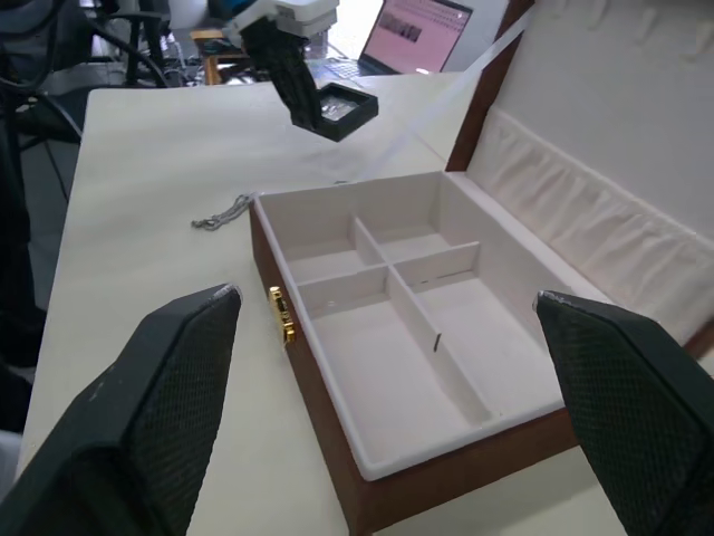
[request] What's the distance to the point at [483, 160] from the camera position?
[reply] 354 millimeters
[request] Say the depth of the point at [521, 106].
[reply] 318 millimeters
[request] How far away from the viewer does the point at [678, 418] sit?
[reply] 60 millimeters
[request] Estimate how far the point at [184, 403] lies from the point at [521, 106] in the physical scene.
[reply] 322 millimeters
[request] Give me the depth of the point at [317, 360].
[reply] 213 millimeters
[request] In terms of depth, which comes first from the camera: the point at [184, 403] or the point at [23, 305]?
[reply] the point at [184, 403]
